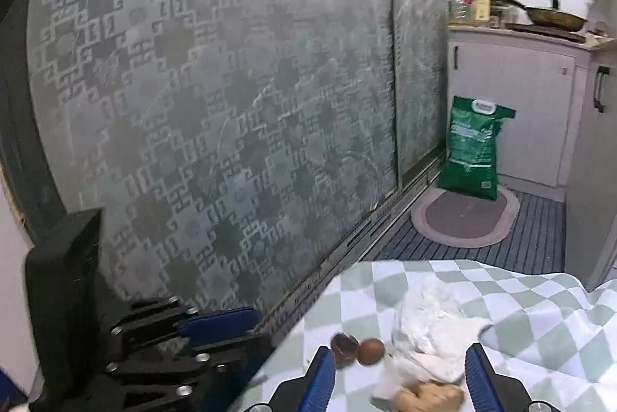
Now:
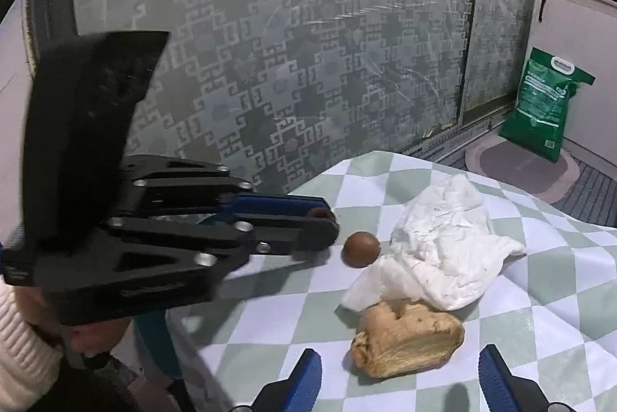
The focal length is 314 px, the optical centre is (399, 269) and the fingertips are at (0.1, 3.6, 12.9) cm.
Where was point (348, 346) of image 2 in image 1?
out of view
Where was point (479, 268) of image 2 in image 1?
[463, 346]
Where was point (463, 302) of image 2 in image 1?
[458, 374]
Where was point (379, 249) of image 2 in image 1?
[384, 349]
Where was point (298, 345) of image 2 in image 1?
out of view
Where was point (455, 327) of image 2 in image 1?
[459, 392]
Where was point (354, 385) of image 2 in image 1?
out of view
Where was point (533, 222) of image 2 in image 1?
[492, 296]
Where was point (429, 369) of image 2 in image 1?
out of view
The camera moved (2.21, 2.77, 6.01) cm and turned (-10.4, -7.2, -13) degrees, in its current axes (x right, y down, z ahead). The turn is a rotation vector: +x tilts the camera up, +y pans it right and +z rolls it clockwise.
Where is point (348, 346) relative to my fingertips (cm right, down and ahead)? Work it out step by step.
Match in image 1: out of view, so can't triangulate
Depth: about 13.7 cm
Right of the camera: about -2.3 cm
Down from the camera: about 3.5 cm
Offset = (right, down, depth) - fingertips = (-2.3, 3.5, 13.7) - (0.1, 3.6, 12.9) = (-2.4, -0.1, 0.8) cm
Between the fingers? maybe
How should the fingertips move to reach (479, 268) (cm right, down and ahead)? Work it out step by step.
Match in image 1: (463, 346)
Lens distortion: too large to triangulate
Depth: about 14.9 cm
Right of the camera = (x - centre x) * depth / focal length = (479 - 399) * 14.9 / 314 = 3.8 cm
Down from the camera = (y - centre y) * depth / focal length = (268 - 269) * 14.9 / 314 = 0.0 cm
Offset = (right, down, depth) - fingertips = (3.8, 0.0, 14.9) - (0.1, 3.6, 12.9) = (3.7, -3.6, 2.0) cm
Between the fingers? no
